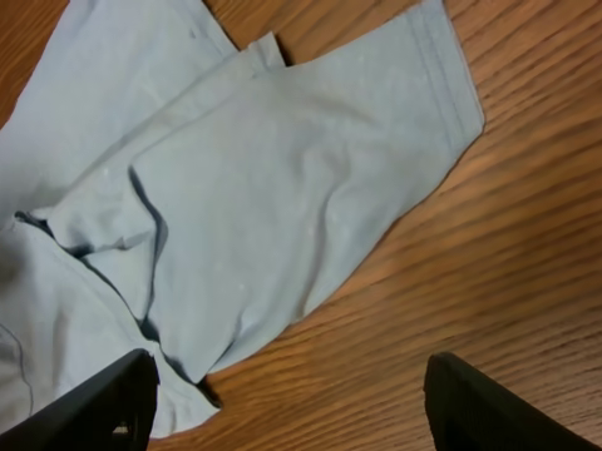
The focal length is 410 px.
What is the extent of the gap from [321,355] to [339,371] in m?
0.013

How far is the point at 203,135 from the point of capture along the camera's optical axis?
23.6 centimetres

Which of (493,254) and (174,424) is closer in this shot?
(493,254)

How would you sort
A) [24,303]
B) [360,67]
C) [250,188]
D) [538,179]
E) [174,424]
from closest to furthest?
[538,179] < [360,67] < [250,188] < [174,424] < [24,303]

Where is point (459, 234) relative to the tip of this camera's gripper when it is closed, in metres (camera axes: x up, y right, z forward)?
(0.030, 0.077, 0.098)

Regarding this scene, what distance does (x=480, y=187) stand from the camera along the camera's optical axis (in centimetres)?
18.6

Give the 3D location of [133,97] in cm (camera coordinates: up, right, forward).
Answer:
(8.1, -10.6, 25.2)

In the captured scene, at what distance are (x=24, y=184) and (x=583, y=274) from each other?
357 millimetres

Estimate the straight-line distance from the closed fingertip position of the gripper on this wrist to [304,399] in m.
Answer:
0.155

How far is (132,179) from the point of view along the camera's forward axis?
242 millimetres

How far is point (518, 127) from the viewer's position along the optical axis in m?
0.178

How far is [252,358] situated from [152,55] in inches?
7.63

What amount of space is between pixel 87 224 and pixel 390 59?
0.205 m

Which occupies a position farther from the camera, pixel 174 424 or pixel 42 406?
pixel 42 406

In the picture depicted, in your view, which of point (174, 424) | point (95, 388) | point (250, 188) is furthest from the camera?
point (174, 424)

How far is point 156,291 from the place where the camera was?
266mm

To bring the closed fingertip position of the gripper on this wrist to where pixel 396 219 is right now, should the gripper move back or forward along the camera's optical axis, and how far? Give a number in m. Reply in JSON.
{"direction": "forward", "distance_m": 0.108}

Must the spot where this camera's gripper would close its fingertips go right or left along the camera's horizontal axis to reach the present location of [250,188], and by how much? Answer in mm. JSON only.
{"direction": "left", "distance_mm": 26}

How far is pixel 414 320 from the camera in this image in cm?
20.6

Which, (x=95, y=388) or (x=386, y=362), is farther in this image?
(x=386, y=362)

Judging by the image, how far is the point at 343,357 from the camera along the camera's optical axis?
0.223m

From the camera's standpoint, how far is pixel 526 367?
0.190 metres

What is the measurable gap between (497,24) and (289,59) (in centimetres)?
9.8

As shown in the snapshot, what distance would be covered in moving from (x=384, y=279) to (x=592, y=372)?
0.097 meters

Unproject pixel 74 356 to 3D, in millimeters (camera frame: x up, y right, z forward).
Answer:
(-100, -172, 303)

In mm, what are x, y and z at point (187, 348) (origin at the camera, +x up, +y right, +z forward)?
(-80, -74, 262)

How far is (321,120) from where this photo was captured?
0.687 ft
